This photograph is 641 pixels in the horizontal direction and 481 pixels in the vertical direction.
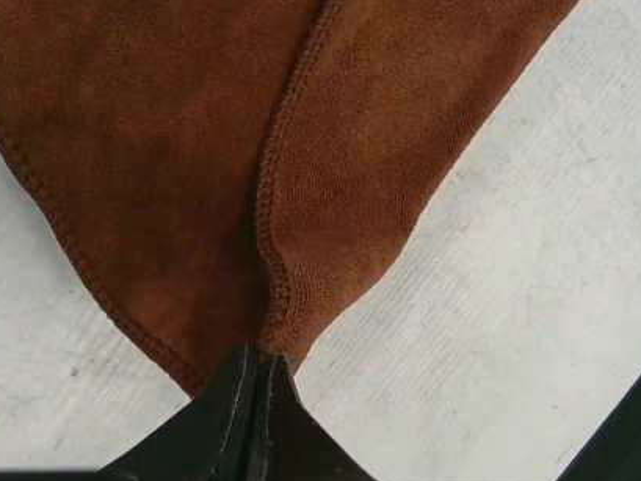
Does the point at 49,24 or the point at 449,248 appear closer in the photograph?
the point at 49,24

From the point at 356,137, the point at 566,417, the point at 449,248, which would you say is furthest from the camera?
the point at 566,417

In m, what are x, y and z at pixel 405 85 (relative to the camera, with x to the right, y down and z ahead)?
(0.031, -0.057, 0.235)

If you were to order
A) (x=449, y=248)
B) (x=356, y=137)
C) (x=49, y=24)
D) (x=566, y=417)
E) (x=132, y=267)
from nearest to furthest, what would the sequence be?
1. (x=49, y=24)
2. (x=132, y=267)
3. (x=356, y=137)
4. (x=449, y=248)
5. (x=566, y=417)

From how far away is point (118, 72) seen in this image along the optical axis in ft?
0.642

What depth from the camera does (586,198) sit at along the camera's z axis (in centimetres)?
30.0

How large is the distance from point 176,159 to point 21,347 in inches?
3.41

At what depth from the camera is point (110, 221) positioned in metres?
0.206

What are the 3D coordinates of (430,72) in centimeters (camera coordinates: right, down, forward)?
(4.0, -6.2, 23.8)

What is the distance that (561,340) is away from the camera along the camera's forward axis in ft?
1.051

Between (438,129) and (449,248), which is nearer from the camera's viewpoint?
(438,129)

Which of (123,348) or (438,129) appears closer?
(123,348)

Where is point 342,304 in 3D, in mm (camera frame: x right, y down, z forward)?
(8, 24, 230)

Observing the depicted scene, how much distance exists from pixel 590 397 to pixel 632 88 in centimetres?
16.3

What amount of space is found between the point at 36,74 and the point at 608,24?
0.231 meters

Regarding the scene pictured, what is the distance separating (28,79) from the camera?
7.30 inches

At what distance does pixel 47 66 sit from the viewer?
187 millimetres

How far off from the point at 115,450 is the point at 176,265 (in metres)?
0.083

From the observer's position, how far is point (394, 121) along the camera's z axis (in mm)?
237

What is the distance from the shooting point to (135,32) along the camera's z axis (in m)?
0.195

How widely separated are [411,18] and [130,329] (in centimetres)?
14.8

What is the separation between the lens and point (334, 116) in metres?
0.227

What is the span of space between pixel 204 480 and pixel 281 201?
0.157m
